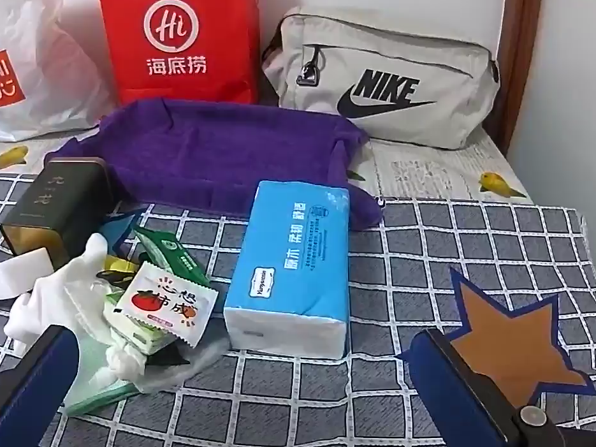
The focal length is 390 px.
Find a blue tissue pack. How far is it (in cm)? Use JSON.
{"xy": [287, 302], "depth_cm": 26.8}
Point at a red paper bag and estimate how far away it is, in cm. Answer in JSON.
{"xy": [180, 9], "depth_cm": 50.6}
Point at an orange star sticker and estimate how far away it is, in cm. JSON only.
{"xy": [507, 345], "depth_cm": 27.6}
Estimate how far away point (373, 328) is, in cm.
30.8
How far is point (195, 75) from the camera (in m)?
0.572
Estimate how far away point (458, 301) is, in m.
0.323
